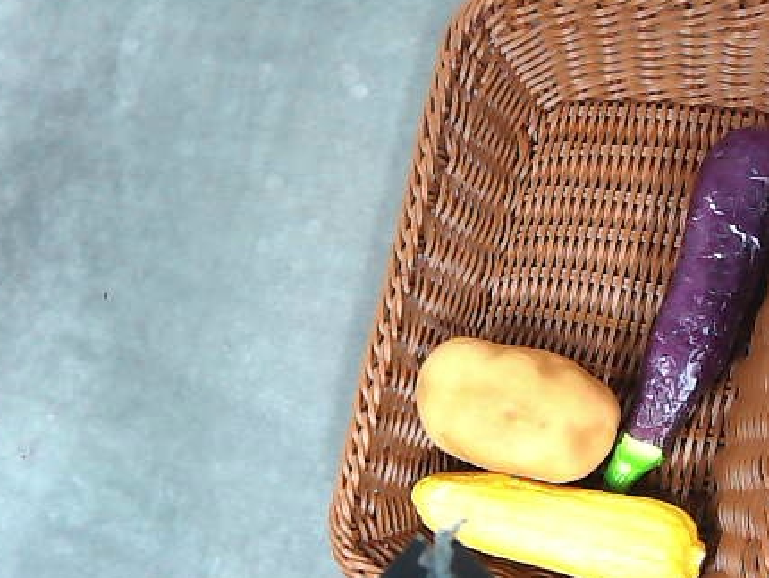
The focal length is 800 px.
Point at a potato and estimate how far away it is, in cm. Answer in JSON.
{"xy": [515, 412], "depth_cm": 33.8}
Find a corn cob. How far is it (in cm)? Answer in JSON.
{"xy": [560, 534], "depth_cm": 34.5}
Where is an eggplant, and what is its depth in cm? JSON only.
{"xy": [709, 299], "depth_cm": 34.0}
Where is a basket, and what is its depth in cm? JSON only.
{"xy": [619, 315], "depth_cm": 38.8}
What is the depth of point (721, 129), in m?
0.39
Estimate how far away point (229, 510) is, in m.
0.46
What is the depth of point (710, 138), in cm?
38.6
